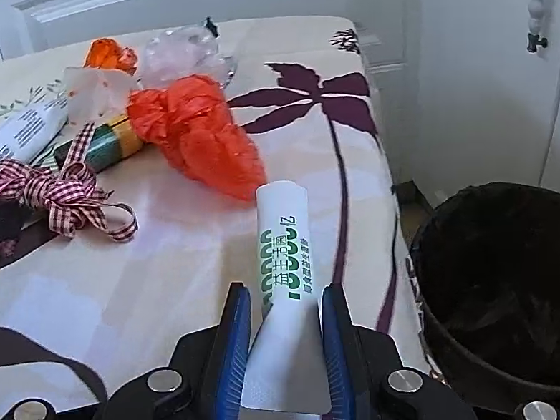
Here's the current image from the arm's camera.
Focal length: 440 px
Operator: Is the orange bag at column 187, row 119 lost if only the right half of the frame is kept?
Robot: yes
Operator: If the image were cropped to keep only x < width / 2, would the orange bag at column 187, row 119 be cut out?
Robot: no
